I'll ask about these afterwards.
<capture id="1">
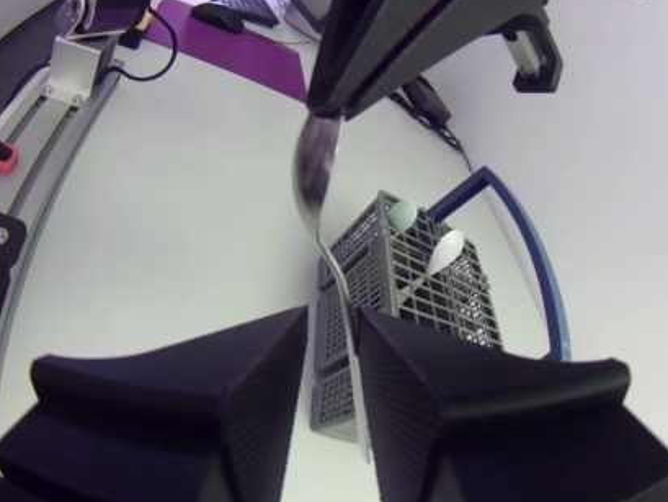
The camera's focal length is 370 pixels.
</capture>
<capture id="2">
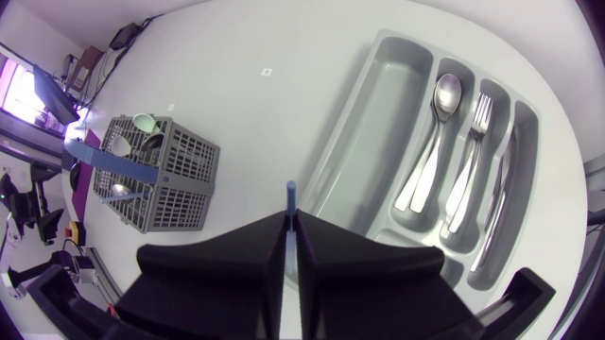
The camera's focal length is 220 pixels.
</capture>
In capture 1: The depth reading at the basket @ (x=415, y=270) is 32.7 cm.
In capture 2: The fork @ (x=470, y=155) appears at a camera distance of 21.5 cm.
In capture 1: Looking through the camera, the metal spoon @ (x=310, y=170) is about 8.4 cm away.
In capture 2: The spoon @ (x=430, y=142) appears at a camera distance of 24.1 cm.
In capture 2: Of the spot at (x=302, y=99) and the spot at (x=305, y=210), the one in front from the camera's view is the spot at (x=305, y=210).
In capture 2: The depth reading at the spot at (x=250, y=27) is 39.7 cm.
